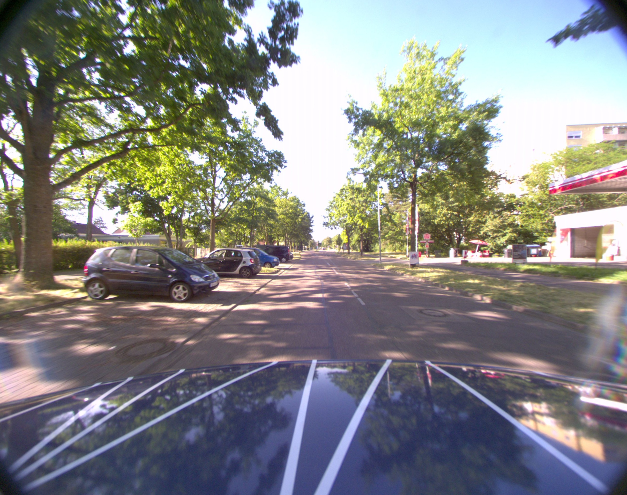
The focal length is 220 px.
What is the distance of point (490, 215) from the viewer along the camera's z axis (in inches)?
1114

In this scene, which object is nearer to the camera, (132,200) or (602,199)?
(132,200)

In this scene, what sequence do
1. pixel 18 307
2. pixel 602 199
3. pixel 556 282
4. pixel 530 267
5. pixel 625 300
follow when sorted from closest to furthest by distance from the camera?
pixel 18 307, pixel 625 300, pixel 556 282, pixel 530 267, pixel 602 199

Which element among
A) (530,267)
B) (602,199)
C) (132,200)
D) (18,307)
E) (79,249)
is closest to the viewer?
(18,307)

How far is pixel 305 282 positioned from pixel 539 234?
3239 cm

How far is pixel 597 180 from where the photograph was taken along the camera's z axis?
11690mm

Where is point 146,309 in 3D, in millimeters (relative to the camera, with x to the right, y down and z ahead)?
(-4617, 1633, 6041)

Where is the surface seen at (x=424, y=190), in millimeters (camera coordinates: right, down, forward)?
(8702, -4682, 17447)

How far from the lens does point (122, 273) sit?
626 centimetres

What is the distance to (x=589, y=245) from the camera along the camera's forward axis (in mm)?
22616

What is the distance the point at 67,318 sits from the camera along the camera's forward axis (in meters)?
5.18

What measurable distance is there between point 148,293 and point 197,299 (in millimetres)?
1309

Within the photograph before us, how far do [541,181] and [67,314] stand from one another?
1517 inches

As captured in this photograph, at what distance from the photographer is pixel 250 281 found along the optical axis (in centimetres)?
1093

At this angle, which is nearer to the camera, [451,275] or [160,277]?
[160,277]

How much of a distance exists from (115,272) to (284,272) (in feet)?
31.7

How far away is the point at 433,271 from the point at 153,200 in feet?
99.3

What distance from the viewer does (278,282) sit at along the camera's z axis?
10813 millimetres

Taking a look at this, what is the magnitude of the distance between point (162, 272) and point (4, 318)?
304 cm

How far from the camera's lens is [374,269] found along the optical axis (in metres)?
16.1

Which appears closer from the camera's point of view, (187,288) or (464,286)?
(187,288)

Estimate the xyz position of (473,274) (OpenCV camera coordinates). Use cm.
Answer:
(856, 135, 1191)

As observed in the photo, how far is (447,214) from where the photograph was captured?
2907cm
